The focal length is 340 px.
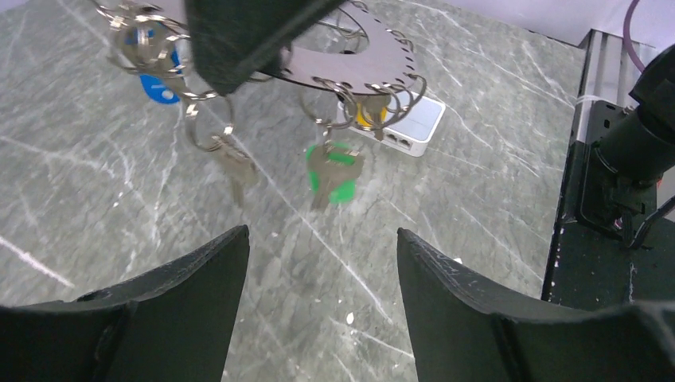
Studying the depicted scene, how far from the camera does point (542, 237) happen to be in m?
0.32

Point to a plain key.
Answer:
(235, 167)

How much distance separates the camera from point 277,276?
0.28 m

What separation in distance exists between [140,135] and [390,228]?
0.27 meters

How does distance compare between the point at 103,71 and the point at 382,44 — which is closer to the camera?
the point at 382,44

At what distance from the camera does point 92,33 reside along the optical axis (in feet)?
1.42

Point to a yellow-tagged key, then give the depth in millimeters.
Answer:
[370, 114], 138 millimeters

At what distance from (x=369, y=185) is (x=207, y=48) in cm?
25.3

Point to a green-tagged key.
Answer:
(338, 171)

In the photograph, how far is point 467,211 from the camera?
1.081 ft

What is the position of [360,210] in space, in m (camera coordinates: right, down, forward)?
(0.023, 0.016, 0.319)

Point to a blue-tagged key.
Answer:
(158,83)

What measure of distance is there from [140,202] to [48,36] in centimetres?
29.7

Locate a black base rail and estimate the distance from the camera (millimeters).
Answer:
(605, 263), 307 millimeters

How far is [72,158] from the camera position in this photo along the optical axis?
1.068ft

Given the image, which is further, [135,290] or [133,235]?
[133,235]

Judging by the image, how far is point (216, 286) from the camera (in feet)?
0.35

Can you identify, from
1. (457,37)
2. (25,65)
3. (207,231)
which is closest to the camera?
(207,231)

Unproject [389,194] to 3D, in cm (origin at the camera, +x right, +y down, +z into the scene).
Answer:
(5.1, 0.1, 33.2)

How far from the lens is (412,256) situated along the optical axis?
0.384ft

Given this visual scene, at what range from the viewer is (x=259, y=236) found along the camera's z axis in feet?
0.97

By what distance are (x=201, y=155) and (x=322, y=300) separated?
0.610ft
